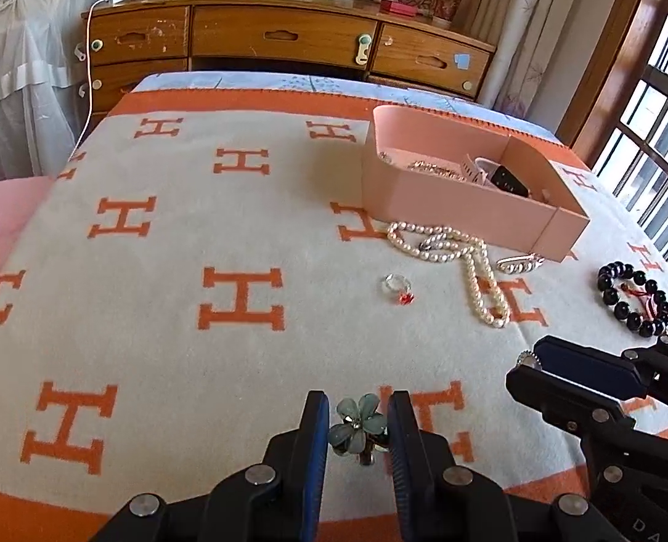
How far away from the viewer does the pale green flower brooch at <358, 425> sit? 12.3 cm
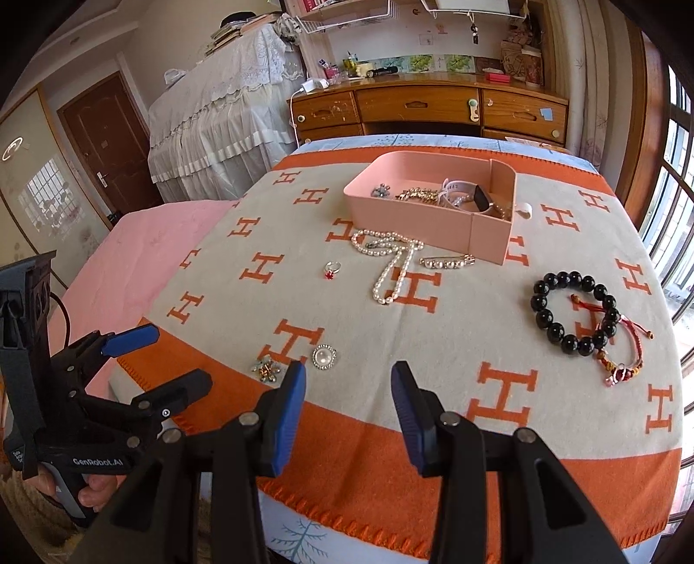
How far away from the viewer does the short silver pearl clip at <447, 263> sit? 22.9 cm
